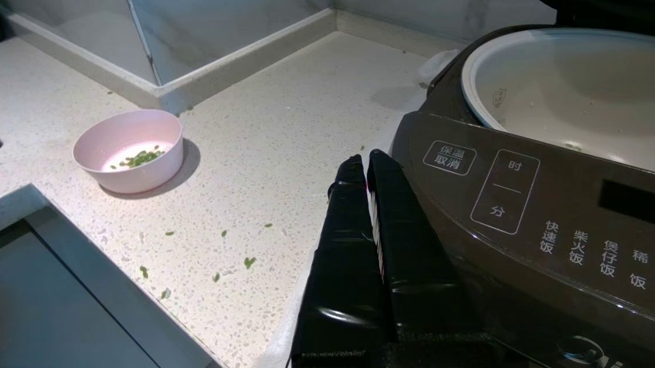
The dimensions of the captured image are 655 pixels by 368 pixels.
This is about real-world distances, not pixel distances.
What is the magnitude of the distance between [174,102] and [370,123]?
0.921 ft

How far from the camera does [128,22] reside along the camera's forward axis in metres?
0.48

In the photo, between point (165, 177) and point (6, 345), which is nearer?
point (165, 177)

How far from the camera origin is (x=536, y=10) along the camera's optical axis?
1.765 feet

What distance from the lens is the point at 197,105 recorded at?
1.866 ft

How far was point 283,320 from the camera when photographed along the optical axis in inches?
12.72

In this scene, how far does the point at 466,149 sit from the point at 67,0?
629 mm

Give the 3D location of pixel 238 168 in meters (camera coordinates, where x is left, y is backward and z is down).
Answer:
(0.109, -0.463, -0.019)

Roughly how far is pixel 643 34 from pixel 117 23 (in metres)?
0.59

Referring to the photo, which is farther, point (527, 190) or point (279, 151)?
point (279, 151)

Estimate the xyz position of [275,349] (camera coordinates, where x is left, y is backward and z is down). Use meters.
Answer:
(0.041, -0.305, 0.135)

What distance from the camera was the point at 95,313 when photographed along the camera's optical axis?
637 millimetres

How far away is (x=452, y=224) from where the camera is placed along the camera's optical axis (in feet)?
0.50

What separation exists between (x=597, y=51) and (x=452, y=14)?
328mm

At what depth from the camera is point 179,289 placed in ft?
1.14

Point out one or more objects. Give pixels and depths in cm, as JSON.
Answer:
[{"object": "counter", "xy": [233, 300], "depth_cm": 33.9}, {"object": "bowl", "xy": [138, 171], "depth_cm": 40.7}]

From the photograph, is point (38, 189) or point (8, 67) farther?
point (8, 67)

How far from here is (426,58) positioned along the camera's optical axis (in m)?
0.67
